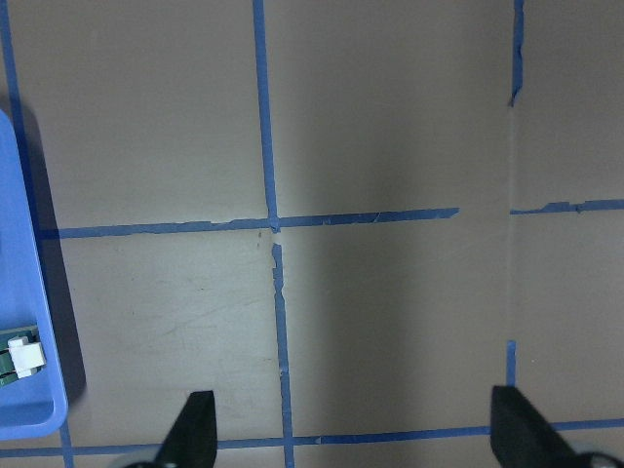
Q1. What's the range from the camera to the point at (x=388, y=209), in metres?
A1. 0.453 metres from the camera.

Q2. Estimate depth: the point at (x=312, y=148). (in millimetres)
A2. The camera is 443 millimetres from the point at (x=312, y=148).

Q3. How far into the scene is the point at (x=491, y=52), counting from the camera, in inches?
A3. Somewhere near 16.9 inches.

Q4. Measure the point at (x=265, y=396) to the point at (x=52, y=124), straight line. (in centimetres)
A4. Approximately 34.8 centimetres.

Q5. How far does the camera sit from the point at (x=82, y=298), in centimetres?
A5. 46.6 centimetres or so.

